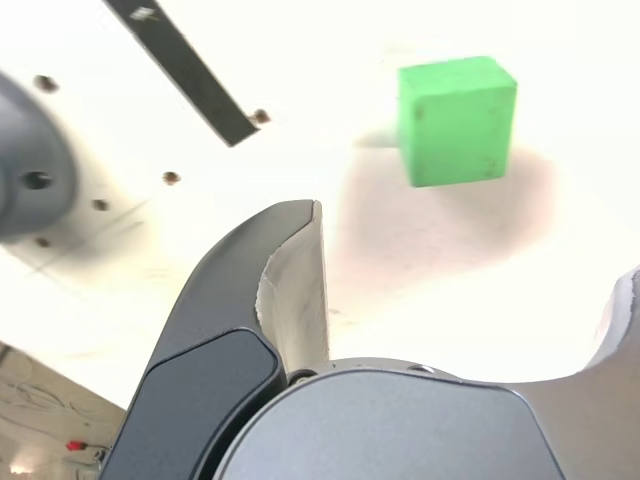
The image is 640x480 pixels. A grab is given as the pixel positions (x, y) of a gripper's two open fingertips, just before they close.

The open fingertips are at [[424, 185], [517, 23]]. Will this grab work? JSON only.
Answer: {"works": true}

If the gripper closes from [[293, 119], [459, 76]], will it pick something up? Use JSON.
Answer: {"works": false, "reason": "finger_hits_object"}

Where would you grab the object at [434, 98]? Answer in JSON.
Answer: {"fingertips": [[363, 120], [529, 109]]}

